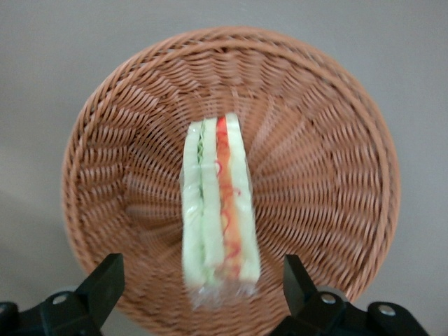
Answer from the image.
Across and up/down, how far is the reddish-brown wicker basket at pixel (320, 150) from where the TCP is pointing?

11 cm to the right, 6 cm up

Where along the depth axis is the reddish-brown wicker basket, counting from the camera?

26 cm

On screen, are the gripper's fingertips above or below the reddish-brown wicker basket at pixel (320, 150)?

below

